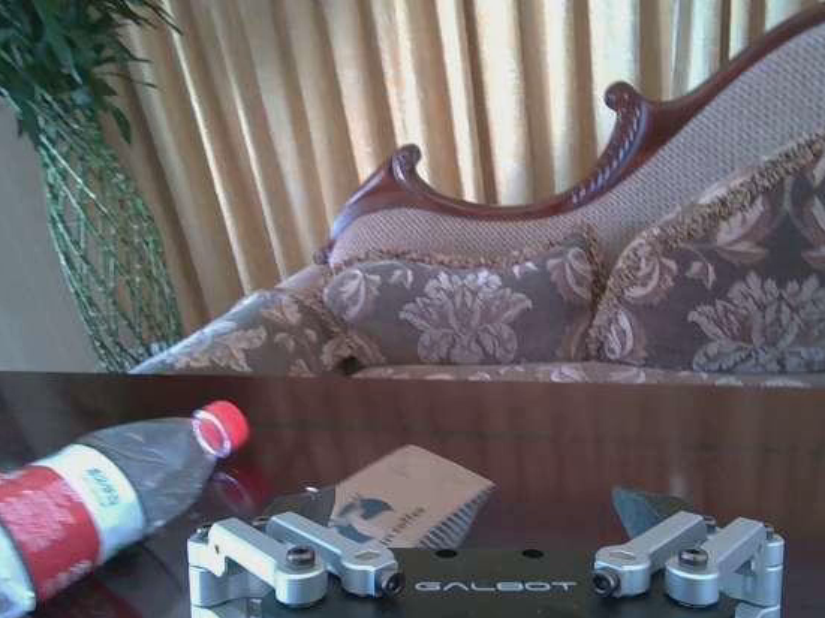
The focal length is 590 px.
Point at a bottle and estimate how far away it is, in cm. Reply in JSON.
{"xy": [56, 516], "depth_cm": 27.1}
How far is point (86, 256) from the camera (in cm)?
177.4
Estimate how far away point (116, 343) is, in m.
1.97
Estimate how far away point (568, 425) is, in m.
0.35
